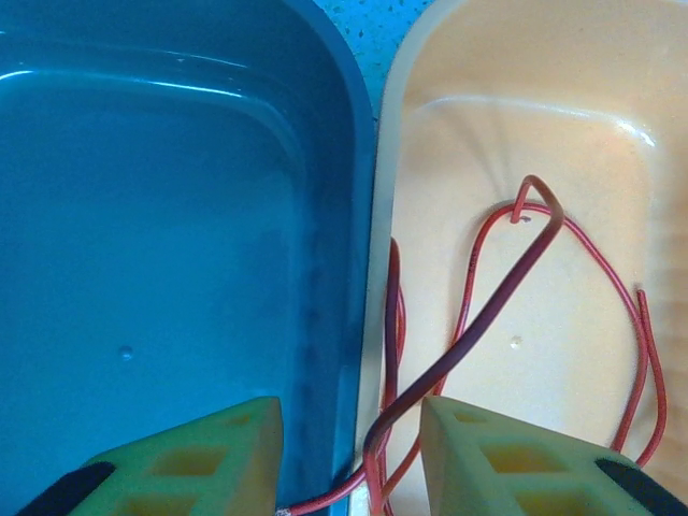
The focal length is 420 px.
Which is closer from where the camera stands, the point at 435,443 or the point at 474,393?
the point at 435,443

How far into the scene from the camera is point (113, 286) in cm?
16.4

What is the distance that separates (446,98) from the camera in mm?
174

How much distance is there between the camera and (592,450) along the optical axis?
0.214ft

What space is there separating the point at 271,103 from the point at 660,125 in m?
0.168

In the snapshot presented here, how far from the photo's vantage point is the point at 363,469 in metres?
0.112

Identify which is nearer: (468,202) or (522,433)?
(522,433)

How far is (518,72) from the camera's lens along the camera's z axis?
16.4 cm

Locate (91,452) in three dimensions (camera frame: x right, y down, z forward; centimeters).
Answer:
(-10.0, 7.5, 16.4)

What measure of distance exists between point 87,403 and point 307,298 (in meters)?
0.096

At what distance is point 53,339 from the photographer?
0.529 feet

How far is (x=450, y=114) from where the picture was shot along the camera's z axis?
0.178 metres

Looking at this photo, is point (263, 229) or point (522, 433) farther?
point (263, 229)

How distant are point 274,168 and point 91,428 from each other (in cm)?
12.6

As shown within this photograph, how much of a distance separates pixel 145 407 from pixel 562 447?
0.508 ft

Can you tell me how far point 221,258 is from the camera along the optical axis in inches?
6.69

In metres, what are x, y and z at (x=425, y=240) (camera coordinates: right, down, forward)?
(0.034, -0.010, 0.181)
